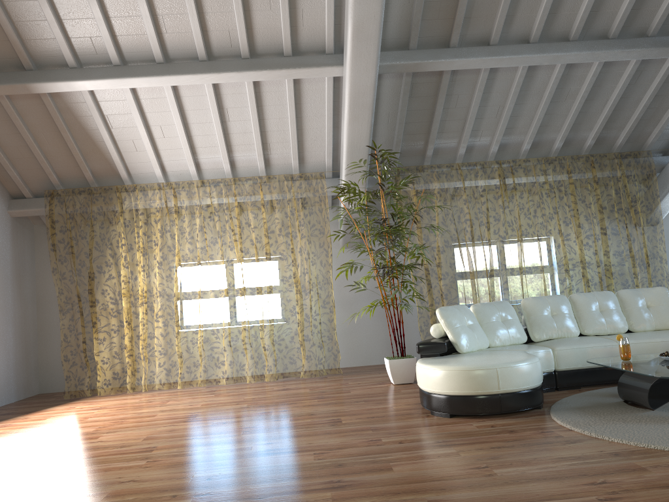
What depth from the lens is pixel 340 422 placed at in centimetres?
431

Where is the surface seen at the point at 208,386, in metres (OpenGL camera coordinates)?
(-1.54, -1.66, -7.10)

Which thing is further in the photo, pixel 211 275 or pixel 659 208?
pixel 211 275

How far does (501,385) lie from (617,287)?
9356 mm

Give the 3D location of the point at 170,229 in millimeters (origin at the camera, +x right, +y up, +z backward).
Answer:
(-4431, 590, -15623)

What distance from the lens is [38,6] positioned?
525cm

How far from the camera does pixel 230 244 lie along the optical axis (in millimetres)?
14770

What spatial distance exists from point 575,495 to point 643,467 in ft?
1.75

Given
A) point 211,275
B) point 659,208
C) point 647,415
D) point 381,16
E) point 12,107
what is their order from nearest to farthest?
point 647,415, point 381,16, point 12,107, point 659,208, point 211,275

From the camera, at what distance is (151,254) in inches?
620

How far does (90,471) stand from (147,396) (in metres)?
3.28

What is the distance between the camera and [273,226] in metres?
14.6

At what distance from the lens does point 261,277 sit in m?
14.5

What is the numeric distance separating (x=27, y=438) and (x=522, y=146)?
6379 millimetres

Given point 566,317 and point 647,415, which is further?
point 566,317

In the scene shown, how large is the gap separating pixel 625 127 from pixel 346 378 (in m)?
4.76

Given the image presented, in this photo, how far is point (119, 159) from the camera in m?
6.95

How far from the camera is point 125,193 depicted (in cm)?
1580

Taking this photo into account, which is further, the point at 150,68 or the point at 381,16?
the point at 150,68

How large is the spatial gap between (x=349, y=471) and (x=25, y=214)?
20.0 feet

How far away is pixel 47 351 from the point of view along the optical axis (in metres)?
7.84

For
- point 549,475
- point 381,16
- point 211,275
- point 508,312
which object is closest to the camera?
point 549,475

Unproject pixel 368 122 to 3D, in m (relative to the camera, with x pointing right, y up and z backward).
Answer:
(0.35, 1.35, -6.09)
